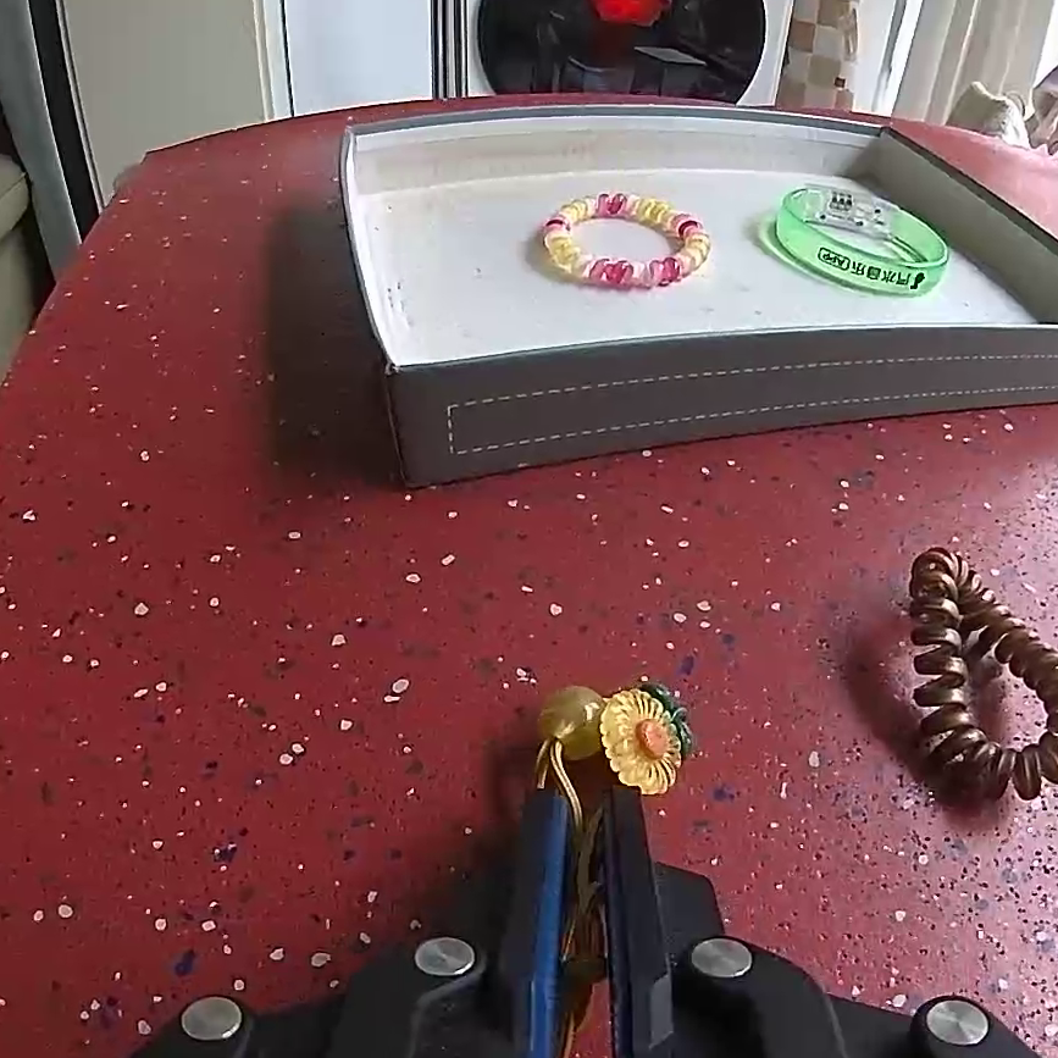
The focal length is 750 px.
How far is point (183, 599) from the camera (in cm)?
16.4
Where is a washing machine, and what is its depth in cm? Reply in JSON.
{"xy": [663, 4], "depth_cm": 94.7}
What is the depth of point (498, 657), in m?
0.159
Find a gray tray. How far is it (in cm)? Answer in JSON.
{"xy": [514, 363], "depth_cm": 16.2}
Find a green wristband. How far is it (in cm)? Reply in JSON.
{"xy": [886, 236], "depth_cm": 28.2}
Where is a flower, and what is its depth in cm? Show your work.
Pixel: (636, 726)
Opposite edges: (631, 688), (653, 793)
Span in pixels = sqrt((653 - 631)^2 + (793 - 688)^2) = 107 px
Real span ≈ 2.0 cm
Depth = focal length * real span / span in pixels = 750 * 2.0 / 107 = 14.0 cm
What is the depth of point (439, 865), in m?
0.132
